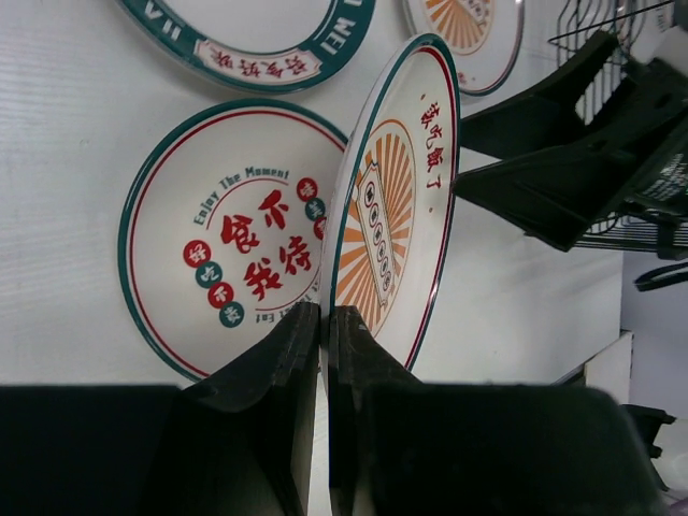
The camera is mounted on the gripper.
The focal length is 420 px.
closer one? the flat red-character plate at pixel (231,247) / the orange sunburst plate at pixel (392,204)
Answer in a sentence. Of the flat red-character plate at pixel (231,247) and the orange sunburst plate at pixel (392,204), the shallower in depth is the orange sunburst plate.
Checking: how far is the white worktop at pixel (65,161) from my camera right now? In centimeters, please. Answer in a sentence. The white worktop at pixel (65,161) has a depth from the camera of 22.3 centimeters.
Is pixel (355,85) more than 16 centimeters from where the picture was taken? yes
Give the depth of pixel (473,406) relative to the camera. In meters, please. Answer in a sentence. The distance between the lens and pixel (473,406) is 0.032 meters.
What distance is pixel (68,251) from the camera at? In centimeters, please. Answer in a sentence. Pixel (68,251) appears at a camera distance of 22.9 centimeters.
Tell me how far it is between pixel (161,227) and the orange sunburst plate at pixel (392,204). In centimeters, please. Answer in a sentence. A string stretched from pixel (161,227) to the orange sunburst plate at pixel (392,204) would measure 14.1 centimeters.
